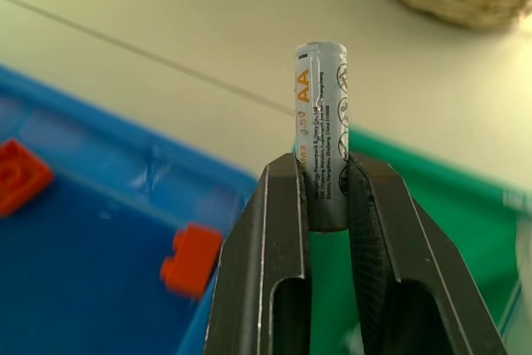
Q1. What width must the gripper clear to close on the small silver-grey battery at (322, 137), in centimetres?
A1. The breadth of the small silver-grey battery at (322, 137) is about 1.3 centimetres.

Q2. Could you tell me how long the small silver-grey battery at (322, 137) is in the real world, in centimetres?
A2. Lengthwise, the small silver-grey battery at (322, 137) comes in at around 4.6 centimetres.

